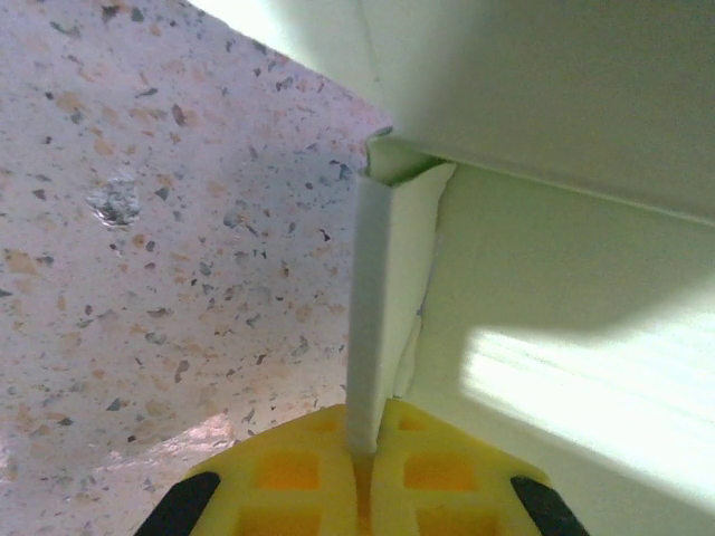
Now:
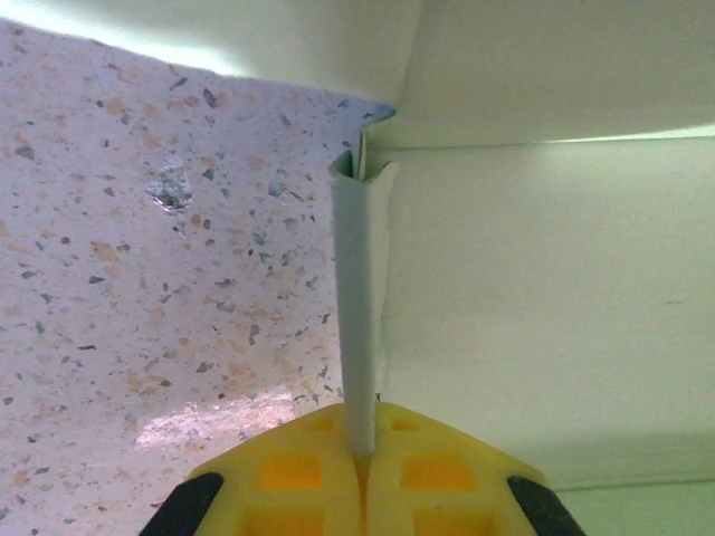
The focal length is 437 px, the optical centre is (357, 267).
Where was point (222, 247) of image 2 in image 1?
[163, 273]
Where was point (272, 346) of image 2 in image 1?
[199, 385]
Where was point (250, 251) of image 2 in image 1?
[193, 281]
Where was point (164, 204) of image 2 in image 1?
[105, 218]
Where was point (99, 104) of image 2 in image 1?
[49, 96]
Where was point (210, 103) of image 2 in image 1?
[178, 120]
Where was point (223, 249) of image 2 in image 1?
[164, 275]
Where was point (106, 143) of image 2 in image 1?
[48, 140]
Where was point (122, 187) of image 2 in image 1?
[58, 191]
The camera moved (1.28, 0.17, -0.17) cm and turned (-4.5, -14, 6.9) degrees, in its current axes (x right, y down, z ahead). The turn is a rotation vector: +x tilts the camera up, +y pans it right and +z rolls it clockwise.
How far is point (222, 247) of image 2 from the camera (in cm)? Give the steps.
Match in image 1: (163, 273)
Lens distortion: small
Corrected for the turn = (163, 273) rotated by (4.5, 14, -6.9) degrees = (280, 255)
Shift in x = 280 − 222 = 58 px
Pixels from centre = 280 − 357 = -77 px
Depth = (focal length × move right − pixels from centre × move ahead) ÷ shift = (437 × 1.28 − (-77) × (-0.17)) ÷ 58 = (559.36 − 13.09) ÷ 58 = 546.27 ÷ 58 = 9.4 cm
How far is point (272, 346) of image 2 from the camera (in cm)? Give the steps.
Match in image 1: (199, 385)
Lens distortion: small
Corrected for the turn = (199, 385) rotated by (4.5, 14, -6.9) degrees = (326, 354)
Shift in x = 326 − 272 = 54 px
Pixels from centre = 326 − 357 = -31 px
Depth = (focal length × move right − pixels from centre × move ahead) ÷ shift = (437 × 1.28 − (-31) × (-0.17)) ÷ 54 = (559.36 − 5.27) ÷ 54 = 554.09 ÷ 54 = 10.3 cm
